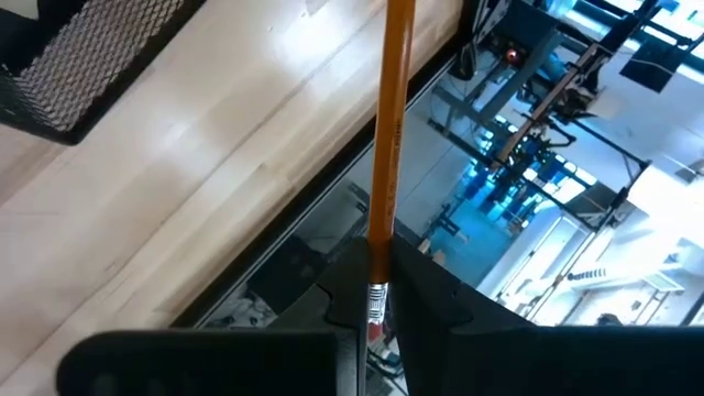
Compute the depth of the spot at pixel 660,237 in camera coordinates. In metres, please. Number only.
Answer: 3.40
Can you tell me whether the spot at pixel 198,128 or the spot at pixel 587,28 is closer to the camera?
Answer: spot at pixel 198,128
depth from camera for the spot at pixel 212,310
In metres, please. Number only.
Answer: 0.37
